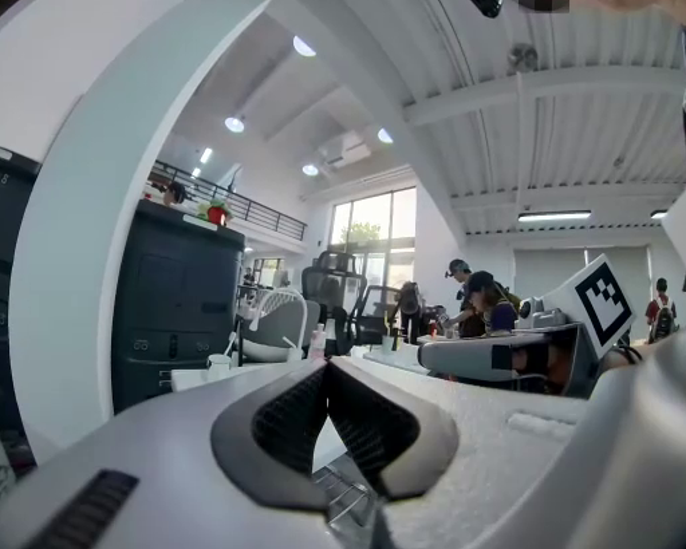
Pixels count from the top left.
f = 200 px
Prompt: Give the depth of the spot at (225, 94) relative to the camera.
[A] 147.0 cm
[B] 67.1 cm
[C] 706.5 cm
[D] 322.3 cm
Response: D

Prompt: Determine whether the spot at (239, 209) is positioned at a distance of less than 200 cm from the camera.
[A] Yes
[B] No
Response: B

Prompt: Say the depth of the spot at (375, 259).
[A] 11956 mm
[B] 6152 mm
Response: B

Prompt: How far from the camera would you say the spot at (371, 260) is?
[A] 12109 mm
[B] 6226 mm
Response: B

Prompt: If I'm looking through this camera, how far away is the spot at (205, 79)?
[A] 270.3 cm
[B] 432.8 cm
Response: A

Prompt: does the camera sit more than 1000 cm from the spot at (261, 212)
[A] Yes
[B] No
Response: B

